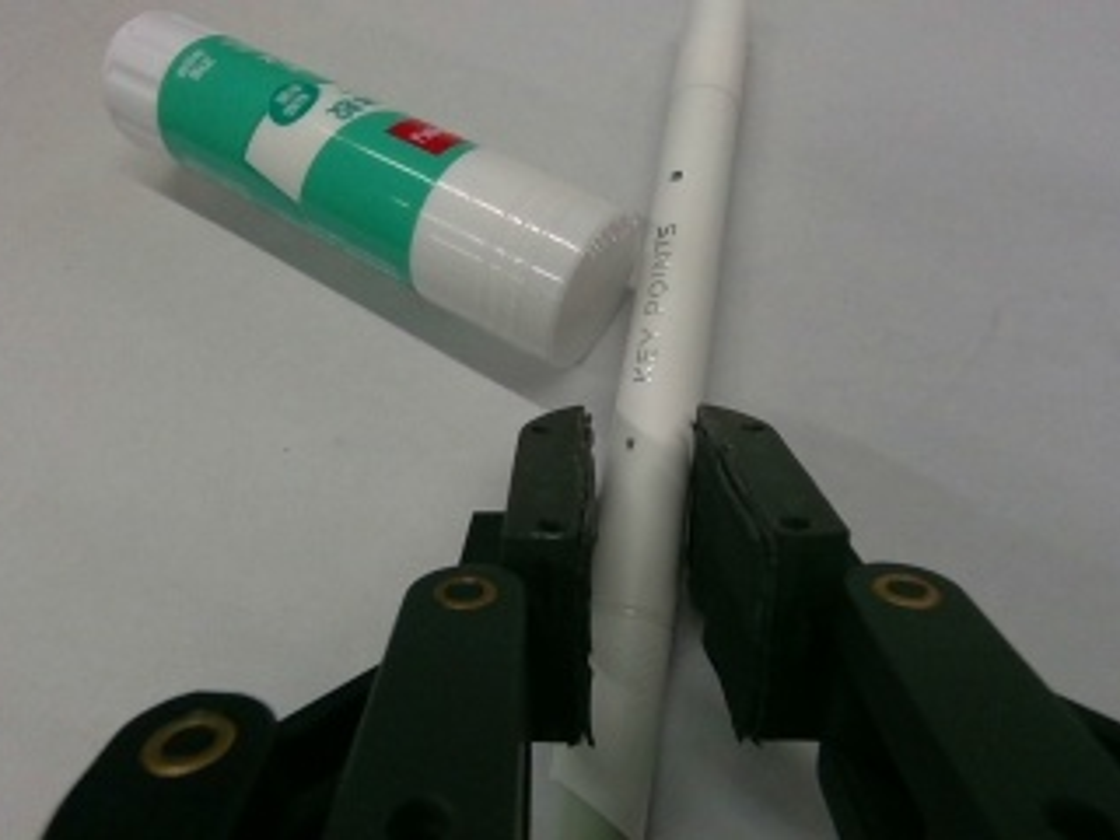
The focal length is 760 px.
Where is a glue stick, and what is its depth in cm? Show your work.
Pixel: (509, 246)
Edge pixels: (333, 240), (395, 110)
Apparent size = √((395 − 333)² + (240 − 110)²) = 144 px
True size ≈ 2.2 cm
Depth = focal length × true size / apparent size = 760 × 2.2 / 144 = 11.6 cm
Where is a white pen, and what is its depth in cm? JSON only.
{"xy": [607, 771], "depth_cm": 7.9}
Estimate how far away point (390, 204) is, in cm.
11.3
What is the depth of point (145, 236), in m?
0.14
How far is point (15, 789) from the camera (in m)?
0.11
